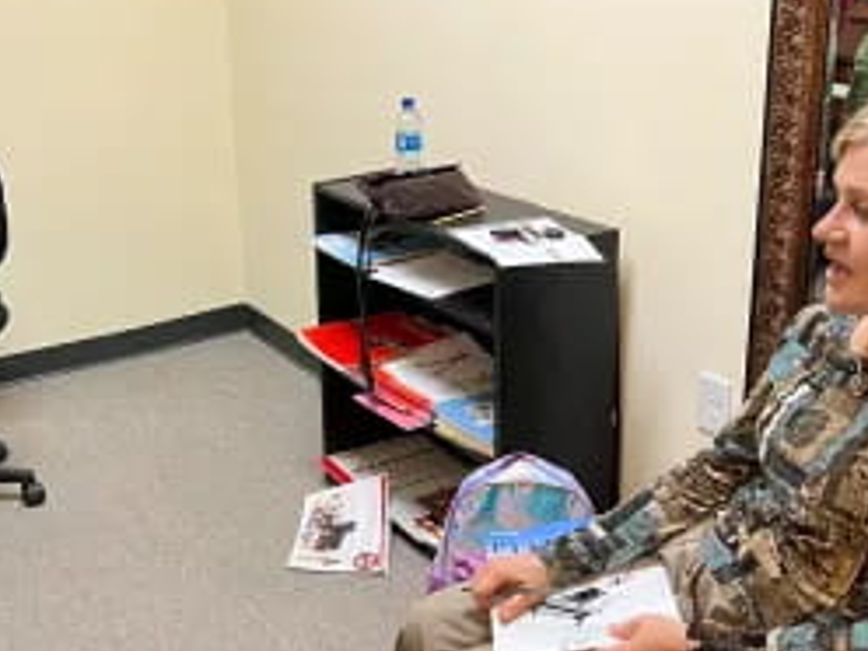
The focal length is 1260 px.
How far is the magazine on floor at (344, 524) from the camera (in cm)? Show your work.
Edges: (288, 549), (389, 549)
Actual size ≈ 22.6 cm
Apparent size = 389 - 288 = 101 px
Distance = focal length * actual size / apparent size = 1260 * 22.6 / 101 = 281.9 cm
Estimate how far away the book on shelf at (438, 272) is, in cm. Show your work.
Edges: (376, 281), (487, 266)
Actual size ≈ 24.0 cm
Apparent size = sqrt((487 - 376)^2 + (281 - 266)^2) = 112 px
Distance = focal length * actual size / apparent size = 1260 * 24.0 / 112 = 270.0 cm
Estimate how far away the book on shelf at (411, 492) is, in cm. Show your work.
Edges: (322, 457), (438, 541)
Actual size ≈ 33.8 cm
Apparent size = sqrt((438 - 322)^2 + (541 - 457)^2) = 143 px
Distance = focal length * actual size / apparent size = 1260 * 33.8 / 143 = 297.8 cm
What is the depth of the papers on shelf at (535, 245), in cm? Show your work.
Edges: (449, 229), (603, 259)
Actual size ≈ 30.0 cm
Apparent size = sqrt((603 - 449)^2 + (259 - 229)^2) = 157 px
Distance = focal length * actual size / apparent size = 1260 * 30.0 / 157 = 240.8 cm
